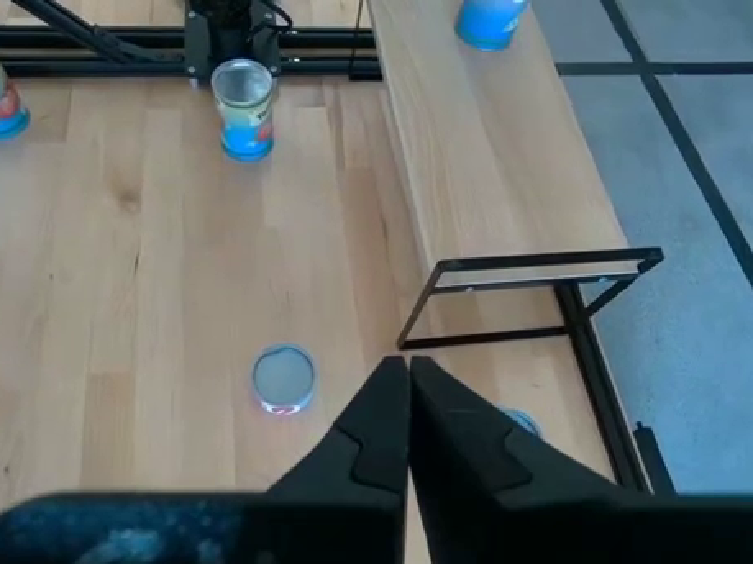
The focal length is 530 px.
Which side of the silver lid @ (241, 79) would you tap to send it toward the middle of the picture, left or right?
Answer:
Left
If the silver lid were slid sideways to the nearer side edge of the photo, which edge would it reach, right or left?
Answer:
Left
